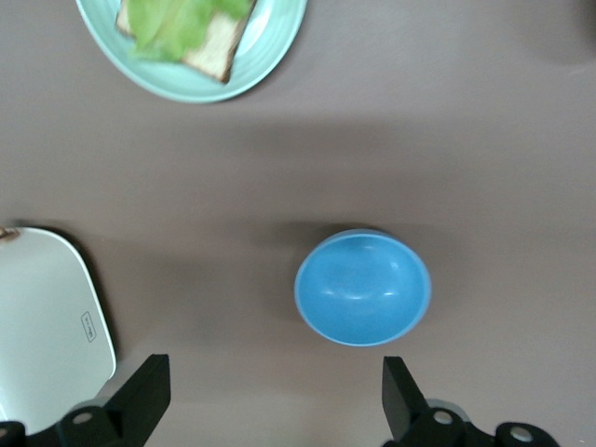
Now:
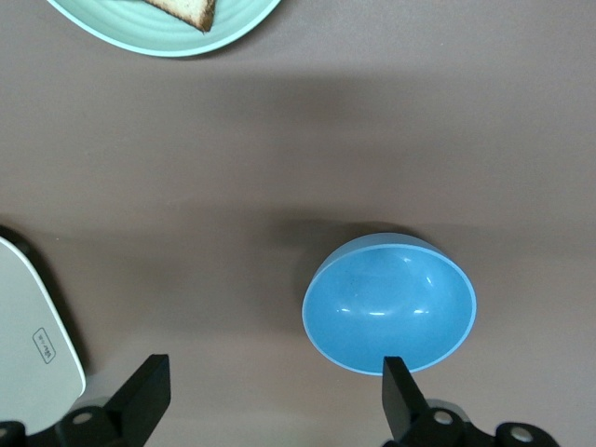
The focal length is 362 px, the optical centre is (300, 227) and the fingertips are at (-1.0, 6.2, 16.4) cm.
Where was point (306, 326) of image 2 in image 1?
[299, 305]
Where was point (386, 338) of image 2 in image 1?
[363, 316]
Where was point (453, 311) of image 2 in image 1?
[413, 292]
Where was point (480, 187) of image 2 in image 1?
[431, 194]
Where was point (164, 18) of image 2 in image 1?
[197, 74]
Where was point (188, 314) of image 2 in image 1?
[204, 302]
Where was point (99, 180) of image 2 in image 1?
[139, 192]
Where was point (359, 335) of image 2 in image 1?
[342, 314]
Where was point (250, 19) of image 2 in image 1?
[257, 75]
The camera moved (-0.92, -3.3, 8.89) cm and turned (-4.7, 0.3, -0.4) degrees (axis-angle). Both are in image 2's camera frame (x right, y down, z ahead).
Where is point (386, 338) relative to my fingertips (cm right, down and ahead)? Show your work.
Match in image 1: (363, 316)
Lens distortion: small
Without the rotation = (363, 316) rotated by (4.7, -0.3, 0.4) degrees = (360, 285)
Shift in y = 285 - 338 = -53 px
Pixels from centre = 285 - 227 = 58 px
Depth = (focal length * move down - pixels from centre * move ahead) / shift = (362 * (-3.3) - 58 * 8.89) / (-53) = (-1194.6 - 515.62) / (-53) = -1710.22 / (-53) = 32.3 cm
Right of the camera = (x - centre x) * depth / focal length = (386 - 300) * 32.3 / 362 = 7.7 cm
Down from the camera = (y - centre y) * depth / focal length = (338 - 227) * 32.3 / 362 = 9.9 cm
Offset = (right, down, depth) - fingertips = (7.7, 9.9, 32.3) - (-1.0, 6.2, 16.4) = (8.7, 3.7, 15.9) cm
Between the fingers? no
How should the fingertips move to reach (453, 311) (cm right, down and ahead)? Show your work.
Match in image 1: (413, 292)
Lens distortion: small
Without the rotation = (413, 292) rotated by (4.7, -0.3, 0.4) degrees = (409, 262)
Shift in y = 262 - 311 = -49 px
Pixels from centre = 262 - 227 = 35 px
Depth = (focal length * move down - pixels from centre * move ahead) / shift = (362 * (-3.3) - 35 * 8.89) / (-49) = (-1194.6 - 311.15) / (-49) = -1505.75 / (-49) = 30.7 cm
Right of the camera = (x - centre x) * depth / focal length = (453 - 300) * 30.7 / 362 = 13.0 cm
Down from the camera = (y - centre y) * depth / focal length = (311 - 227) * 30.7 / 362 = 7.1 cm
Offset = (right, down, depth) - fingertips = (13.0, 7.1, 30.7) - (-1.0, 6.2, 16.4) = (14.0, 0.9, 14.3) cm
Between the fingers? no
